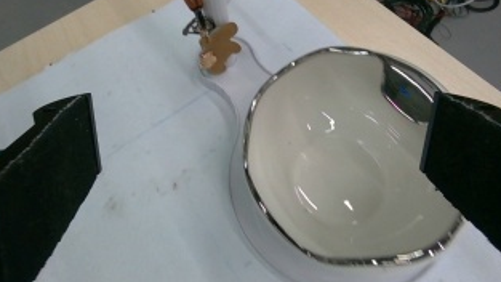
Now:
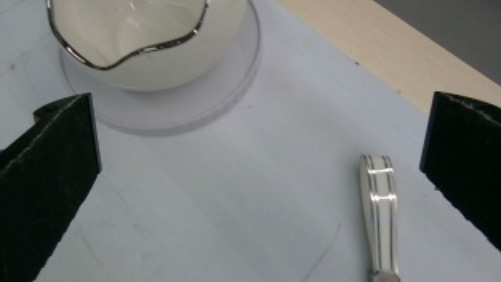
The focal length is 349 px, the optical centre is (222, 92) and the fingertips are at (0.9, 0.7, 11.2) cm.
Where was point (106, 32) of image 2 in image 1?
[280, 169]
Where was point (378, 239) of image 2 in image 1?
out of view
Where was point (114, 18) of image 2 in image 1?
[288, 152]
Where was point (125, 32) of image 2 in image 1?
[299, 171]
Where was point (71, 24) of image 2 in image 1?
[255, 165]
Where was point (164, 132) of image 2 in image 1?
out of view
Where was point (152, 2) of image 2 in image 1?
[328, 136]
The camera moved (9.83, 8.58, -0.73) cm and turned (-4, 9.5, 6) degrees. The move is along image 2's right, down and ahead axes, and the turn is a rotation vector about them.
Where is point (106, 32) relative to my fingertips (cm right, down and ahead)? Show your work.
Same point in image 1: (280, 169)
Lens distortion: small
With the camera's turn undone = (280, 169) rotated by (4, -9.5, -6) degrees = (228, 140)
Disparity in x = 228 − 106 = 122 px
Pixels from centre = 228 − 222 = 6 px
Depth = (focal length × move right − pixels from centre × move ahead) / disparity = (349 × 9.83 − 6 × (-0.73)) / 122 = (3430.67 − (-4.38)) / 122 = 3435.05 / 122 = 28.2 cm
Right of the camera = (x − centre x) × depth / focal length = (106 − 222) × 28.2 / 349 = -9.4 cm
Down from the camera = (y − centre y) × depth / focal length = (32 − 92) × 28.2 / 349 = -4.8 cm
From the fingertips = (right, down, depth) − fingertips = (-9.4, -4.8, 28.2) − (0.9, 0.7, 11.2) = (-10.3, -5.5, 17.0) cm
Is that point where the fingertips would close? no
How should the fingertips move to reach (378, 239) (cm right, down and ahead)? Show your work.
Same point in image 1: out of view, so can't triangulate
Depth ≈ 22.7 cm
Right of the camera ≈ 10.3 cm
Down from the camera ≈ 9.7 cm
From the fingertips = (right, down, depth) − fingertips = (10.3, 9.7, 22.7) − (0.9, 0.7, 11.2) = (9.4, 9.0, 11.5) cm
Is that point where the fingertips would close? no
